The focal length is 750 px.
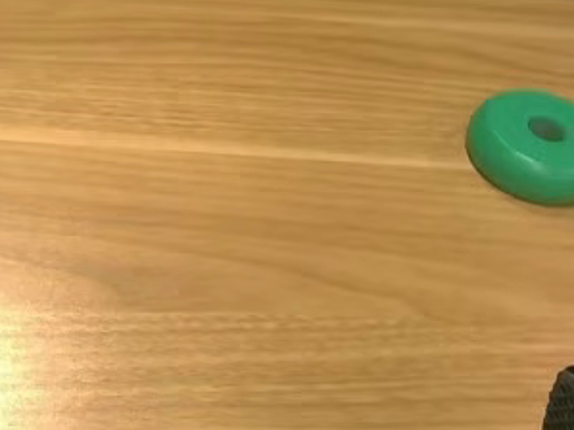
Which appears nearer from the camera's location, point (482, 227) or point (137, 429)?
point (137, 429)

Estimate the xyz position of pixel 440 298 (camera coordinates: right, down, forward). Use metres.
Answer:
(0.053, 0.029, 0.278)

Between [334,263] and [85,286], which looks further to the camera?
[334,263]

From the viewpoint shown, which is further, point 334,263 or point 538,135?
point 538,135

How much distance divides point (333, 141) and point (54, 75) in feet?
0.417

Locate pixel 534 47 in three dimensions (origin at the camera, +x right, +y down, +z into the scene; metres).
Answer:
(0.128, -0.088, 0.406)

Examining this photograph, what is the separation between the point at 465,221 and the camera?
0.307 m

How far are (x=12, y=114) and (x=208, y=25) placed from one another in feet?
0.377

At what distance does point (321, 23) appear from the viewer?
38.9 centimetres

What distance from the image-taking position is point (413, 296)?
0.276 metres

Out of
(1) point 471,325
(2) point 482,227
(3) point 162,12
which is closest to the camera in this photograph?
(1) point 471,325

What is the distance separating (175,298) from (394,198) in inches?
4.02

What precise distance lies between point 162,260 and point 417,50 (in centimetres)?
19.0

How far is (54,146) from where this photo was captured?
295 mm

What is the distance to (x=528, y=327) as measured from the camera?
276 millimetres

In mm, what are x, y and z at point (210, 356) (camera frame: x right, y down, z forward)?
(-25, 45, 244)

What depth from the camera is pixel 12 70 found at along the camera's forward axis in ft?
1.061

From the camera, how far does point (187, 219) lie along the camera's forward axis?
0.923 ft

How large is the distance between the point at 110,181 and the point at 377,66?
0.152 metres

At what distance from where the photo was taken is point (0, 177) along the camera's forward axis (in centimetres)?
27.9

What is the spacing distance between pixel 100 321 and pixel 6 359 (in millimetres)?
32

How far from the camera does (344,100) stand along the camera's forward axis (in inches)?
13.70

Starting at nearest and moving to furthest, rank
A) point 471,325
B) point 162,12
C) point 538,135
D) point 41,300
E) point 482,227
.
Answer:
point 41,300 → point 471,325 → point 482,227 → point 538,135 → point 162,12
